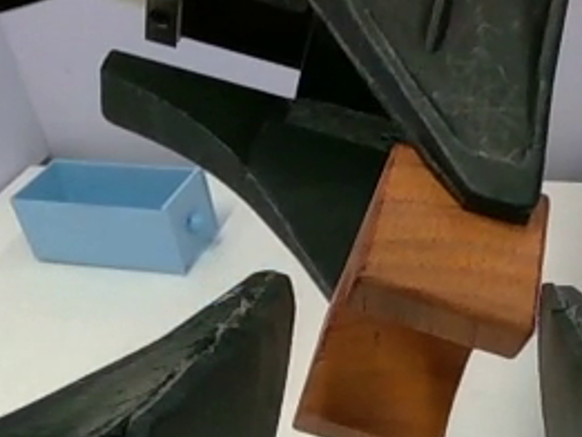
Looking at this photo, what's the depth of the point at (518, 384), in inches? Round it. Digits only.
25
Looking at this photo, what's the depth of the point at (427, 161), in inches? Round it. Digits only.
6
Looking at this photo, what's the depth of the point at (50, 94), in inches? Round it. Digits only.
41
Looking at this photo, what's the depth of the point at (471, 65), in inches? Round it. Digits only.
6
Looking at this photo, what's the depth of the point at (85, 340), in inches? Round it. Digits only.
31
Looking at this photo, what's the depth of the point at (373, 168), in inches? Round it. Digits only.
9
